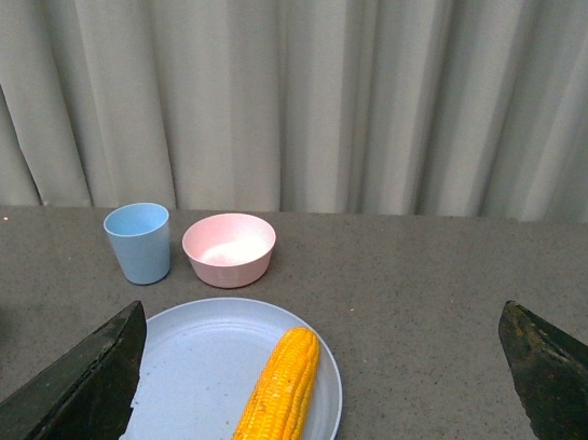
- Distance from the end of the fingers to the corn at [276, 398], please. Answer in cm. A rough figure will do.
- Roughly 28 centimetres.
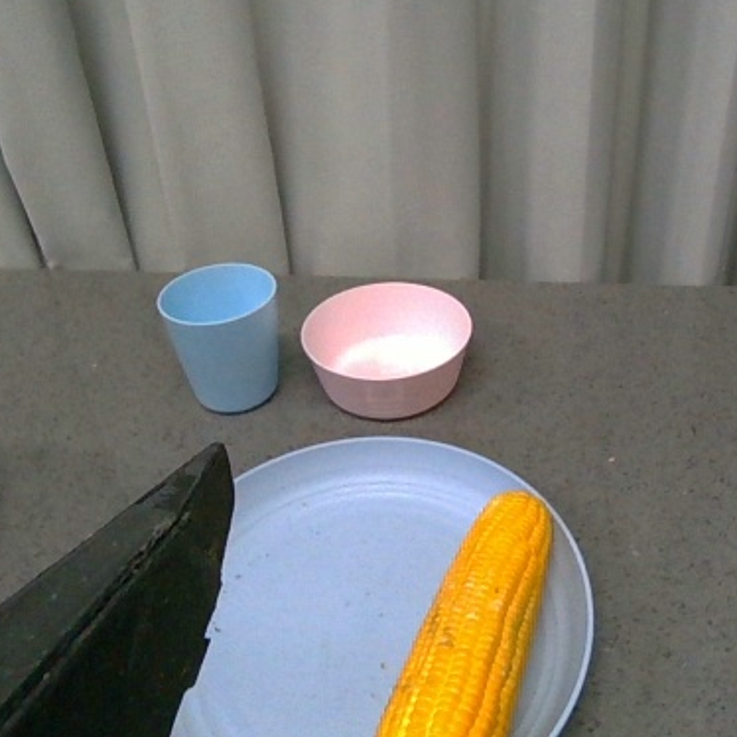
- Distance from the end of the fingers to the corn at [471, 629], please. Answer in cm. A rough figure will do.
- Roughly 27 centimetres.
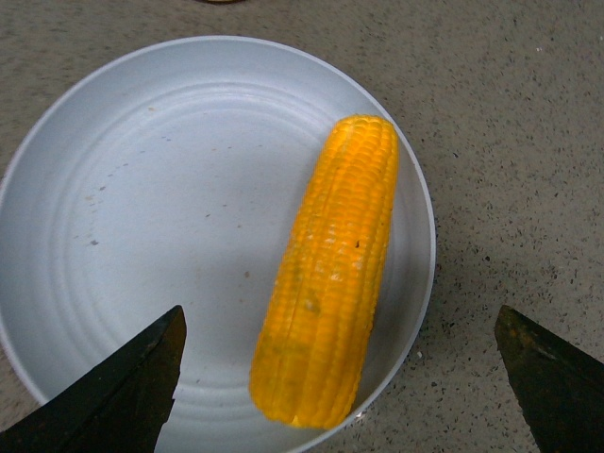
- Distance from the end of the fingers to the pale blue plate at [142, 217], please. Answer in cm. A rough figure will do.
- Roughly 15 centimetres.
